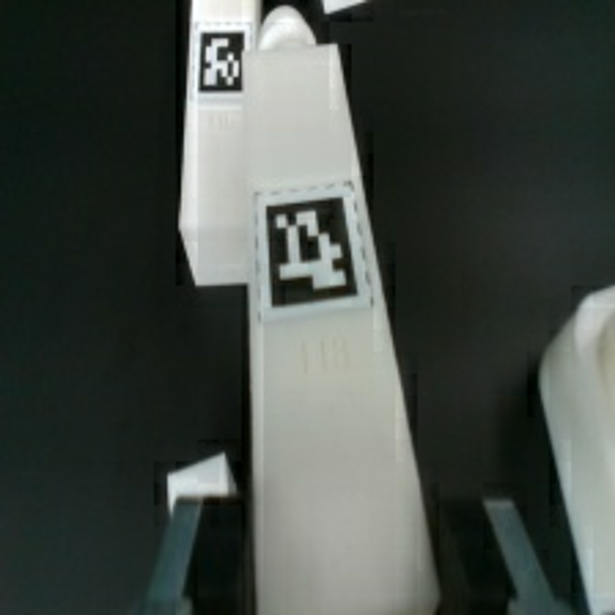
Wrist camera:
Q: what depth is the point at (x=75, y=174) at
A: 22.0 centimeters
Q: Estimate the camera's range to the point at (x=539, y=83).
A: 23.9 centimeters
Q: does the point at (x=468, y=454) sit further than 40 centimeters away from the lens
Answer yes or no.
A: No
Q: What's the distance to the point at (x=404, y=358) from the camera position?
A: 20.0 centimeters
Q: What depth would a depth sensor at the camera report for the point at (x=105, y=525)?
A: 18.1 centimeters
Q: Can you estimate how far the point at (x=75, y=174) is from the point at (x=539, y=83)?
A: 24.7 centimeters
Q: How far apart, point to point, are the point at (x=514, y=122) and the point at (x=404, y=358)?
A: 10.0 centimeters
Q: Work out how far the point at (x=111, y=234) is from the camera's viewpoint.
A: 21.2 centimeters
